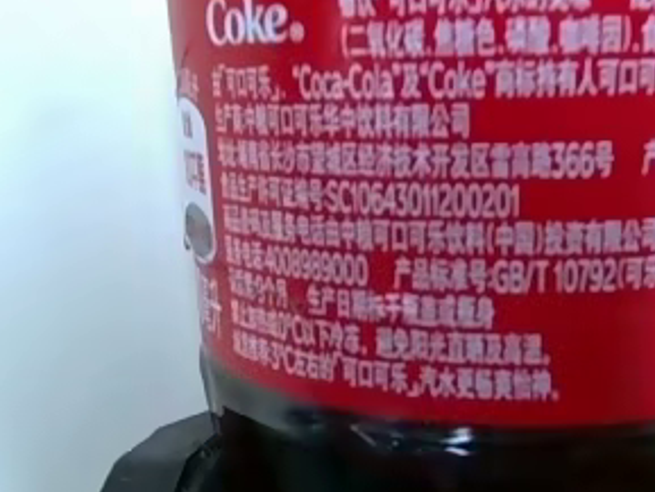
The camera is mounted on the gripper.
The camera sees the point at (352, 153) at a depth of 6.5 centimeters.
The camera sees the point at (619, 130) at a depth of 6.1 centimeters.
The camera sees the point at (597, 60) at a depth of 6.0 centimeters.
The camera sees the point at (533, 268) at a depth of 6.3 centimeters.
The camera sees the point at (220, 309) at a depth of 7.5 centimeters.
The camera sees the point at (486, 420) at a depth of 6.3 centimeters.
